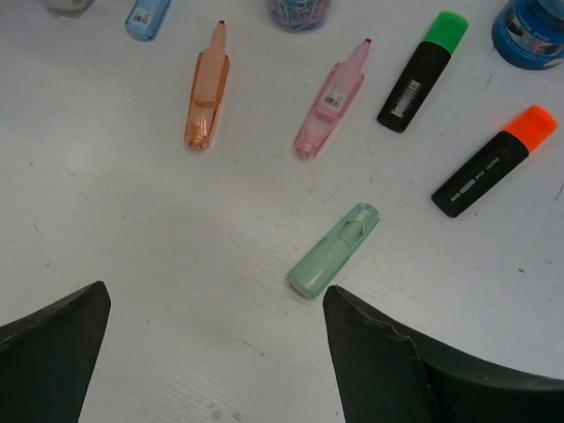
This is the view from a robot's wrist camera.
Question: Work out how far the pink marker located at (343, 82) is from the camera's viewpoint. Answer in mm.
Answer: About 322 mm.

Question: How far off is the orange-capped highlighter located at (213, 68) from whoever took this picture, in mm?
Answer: I'd say 333 mm.

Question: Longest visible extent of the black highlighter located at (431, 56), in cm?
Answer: Best guess, 10.7 cm.

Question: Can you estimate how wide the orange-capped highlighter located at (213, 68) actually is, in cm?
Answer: 2.6 cm or so.

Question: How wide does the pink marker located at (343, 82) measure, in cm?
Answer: 2.5 cm

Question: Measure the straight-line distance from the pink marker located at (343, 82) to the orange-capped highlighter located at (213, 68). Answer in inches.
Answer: Straight line: 4.2 in.

